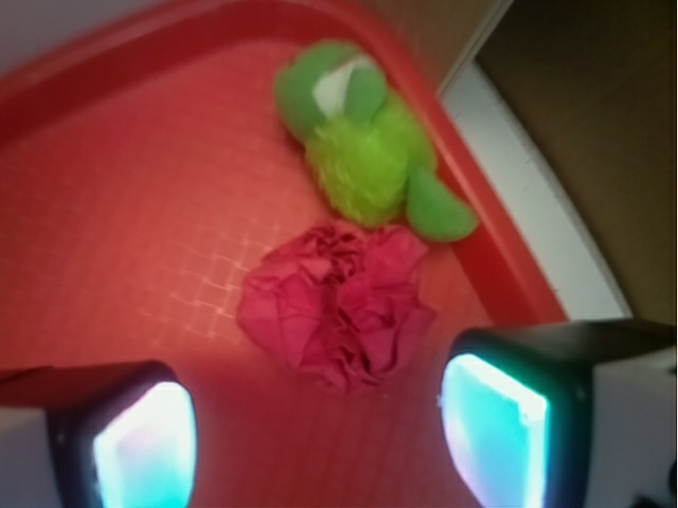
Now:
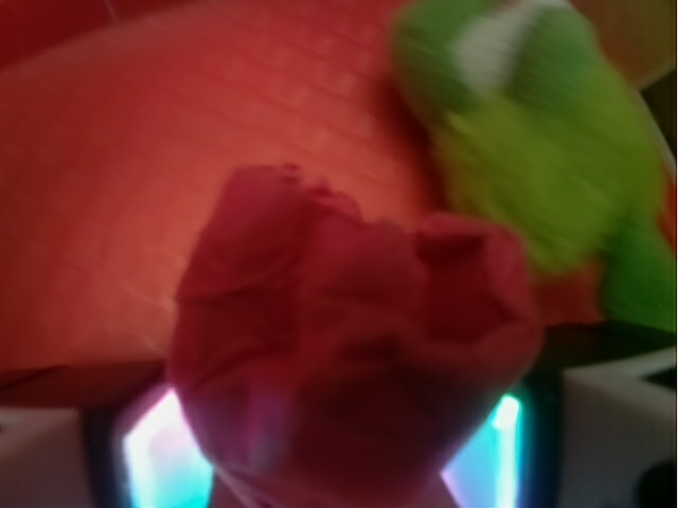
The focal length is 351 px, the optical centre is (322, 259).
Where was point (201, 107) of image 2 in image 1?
[165, 148]
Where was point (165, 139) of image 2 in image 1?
[145, 169]
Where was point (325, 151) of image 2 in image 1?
[241, 166]
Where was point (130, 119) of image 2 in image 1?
[125, 159]
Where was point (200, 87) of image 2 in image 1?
[164, 136]
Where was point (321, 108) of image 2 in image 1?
[238, 139]
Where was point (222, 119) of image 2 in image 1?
[178, 153]
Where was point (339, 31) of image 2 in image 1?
[249, 87]
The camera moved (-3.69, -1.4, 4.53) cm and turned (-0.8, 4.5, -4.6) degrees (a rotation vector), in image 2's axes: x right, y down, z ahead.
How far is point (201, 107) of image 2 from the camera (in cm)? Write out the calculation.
Same point in image 1: (165, 148)
Lens distortion: small
Without the rotation = (165, 148) rotated by (0.8, -4.5, 4.6) degrees = (140, 124)
Shift in x = 140 - 201 = -61 px
Pixels from centre = 140 - 322 = -182 px
Depth = (focal length * move right - pixels from centre * move ahead) / shift = (351 * (-3.69) - (-182) * 4.53) / (-61) = (-1295.19 - (-824.46)) / (-61) = -470.73 / (-61) = 7.7 cm
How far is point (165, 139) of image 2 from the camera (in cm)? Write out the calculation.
Same point in image 1: (145, 169)
Lens distortion: small
Without the rotation = (145, 169) rotated by (0.8, -4.5, 4.6) degrees = (117, 144)
Shift in x = 117 - 165 = -48 px
Pixels from centre = 117 - 322 = -205 px
Depth = (focal length * move right - pixels from centre * move ahead) / shift = (351 * (-3.69) - (-205) * 4.53) / (-48) = (-1295.19 - (-928.65)) / (-48) = -366.54 / (-48) = 7.6 cm
